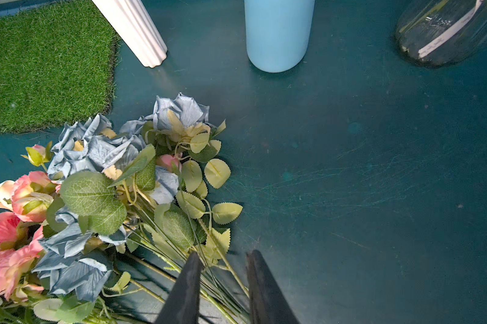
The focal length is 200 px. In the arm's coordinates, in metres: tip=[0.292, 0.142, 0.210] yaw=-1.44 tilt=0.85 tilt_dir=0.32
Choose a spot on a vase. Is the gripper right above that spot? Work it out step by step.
Vase: pixel (459, 19)
Where the gripper would land: (249, 246)
Error right in the picture ≈ 0.245 m
Error up in the picture ≈ 0.222 m
Picture right, in the arm's axes = (cos(yaw), sin(yaw)) = (cos(-1.44), sin(-1.44)) = (0.130, -0.991)
Picture up, in the arm's axes = (-sin(yaw), cos(yaw)) = (0.991, 0.130)
Move = error right × picture right + error up × picture up = 0.245 × (0.130, -0.991) + 0.222 × (0.991, 0.130) = (0.252, -0.214) m
Target = tip + move = (0.292, 0.142) + (0.252, -0.214) = (0.544, -0.072) m
Length of the move = √(0.252² + (-0.214)²) = 0.331 m
Lined up (within 0.02 m)? 0.331 ≥ 0.02, so no
